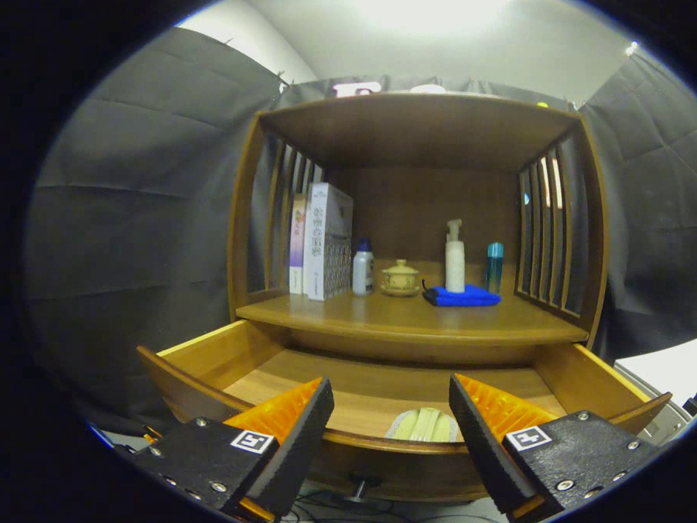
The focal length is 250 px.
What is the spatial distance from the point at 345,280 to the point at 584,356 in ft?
1.657

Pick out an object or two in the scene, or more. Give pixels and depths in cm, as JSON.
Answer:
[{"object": "open drawer", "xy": [211, 354], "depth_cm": 28.9}, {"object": "worktop", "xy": [412, 317], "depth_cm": 36.3}]

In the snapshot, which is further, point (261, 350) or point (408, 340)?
point (261, 350)

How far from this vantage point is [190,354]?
253 millimetres

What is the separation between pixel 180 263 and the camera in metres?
0.803

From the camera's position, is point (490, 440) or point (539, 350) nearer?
point (490, 440)

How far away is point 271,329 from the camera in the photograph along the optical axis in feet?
1.404

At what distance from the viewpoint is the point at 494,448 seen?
53 mm

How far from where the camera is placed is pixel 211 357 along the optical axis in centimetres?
28.8

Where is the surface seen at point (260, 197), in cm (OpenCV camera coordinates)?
(-39.6, -32.0, 104.2)

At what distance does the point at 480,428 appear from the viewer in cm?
7.1

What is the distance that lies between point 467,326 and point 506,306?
6.82 inches

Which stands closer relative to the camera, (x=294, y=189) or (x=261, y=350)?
(x=261, y=350)

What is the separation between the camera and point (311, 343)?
0.474 meters

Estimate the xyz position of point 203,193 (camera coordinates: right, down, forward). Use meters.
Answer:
(-0.609, -0.318, 0.885)

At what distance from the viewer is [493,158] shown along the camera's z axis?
0.471 metres

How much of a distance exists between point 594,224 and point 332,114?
17.93 inches

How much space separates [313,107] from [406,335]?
0.428m
